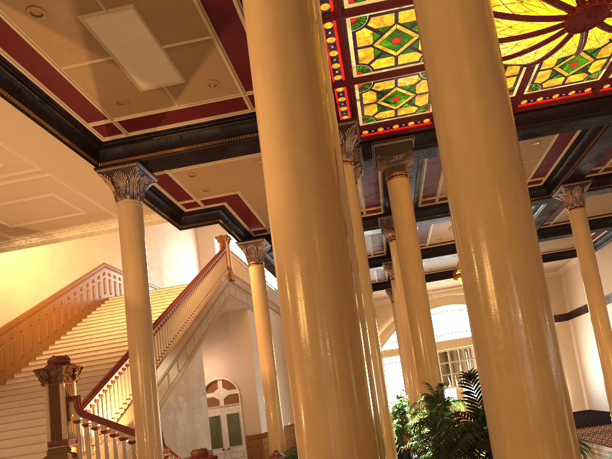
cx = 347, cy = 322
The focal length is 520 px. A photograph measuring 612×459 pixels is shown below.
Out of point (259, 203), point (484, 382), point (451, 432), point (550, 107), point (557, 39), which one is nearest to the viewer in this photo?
point (484, 382)

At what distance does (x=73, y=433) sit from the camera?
7.37 metres

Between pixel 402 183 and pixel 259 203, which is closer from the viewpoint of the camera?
pixel 402 183

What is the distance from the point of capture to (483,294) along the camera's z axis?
7.14 ft

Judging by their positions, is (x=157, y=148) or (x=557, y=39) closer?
(x=557, y=39)

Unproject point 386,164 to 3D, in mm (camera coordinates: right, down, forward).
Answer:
(593, -2468, 8145)

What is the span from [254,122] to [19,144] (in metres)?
3.37

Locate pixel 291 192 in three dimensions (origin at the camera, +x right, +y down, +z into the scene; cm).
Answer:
(-25, -57, 227)

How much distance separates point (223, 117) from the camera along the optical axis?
7237 mm

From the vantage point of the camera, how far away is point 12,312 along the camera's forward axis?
39.6 ft

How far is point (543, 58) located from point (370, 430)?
19.3 feet

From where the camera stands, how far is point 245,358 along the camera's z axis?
715 inches

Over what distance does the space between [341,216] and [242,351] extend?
16.3 m

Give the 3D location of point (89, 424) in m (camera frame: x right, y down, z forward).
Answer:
(-3.61, 1.44, 7.33)

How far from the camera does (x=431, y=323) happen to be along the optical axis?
784 cm

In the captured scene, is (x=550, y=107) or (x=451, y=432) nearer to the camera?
(x=451, y=432)

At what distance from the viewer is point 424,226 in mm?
13707

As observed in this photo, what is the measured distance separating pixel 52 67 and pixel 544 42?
18.1 ft

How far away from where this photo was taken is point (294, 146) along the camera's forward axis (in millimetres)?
2296

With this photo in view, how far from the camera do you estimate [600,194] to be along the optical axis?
43.6 ft

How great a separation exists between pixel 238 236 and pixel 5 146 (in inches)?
195

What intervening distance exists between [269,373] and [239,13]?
7.35 meters

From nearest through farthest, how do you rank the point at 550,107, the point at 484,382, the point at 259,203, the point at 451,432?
the point at 484,382
the point at 451,432
the point at 550,107
the point at 259,203
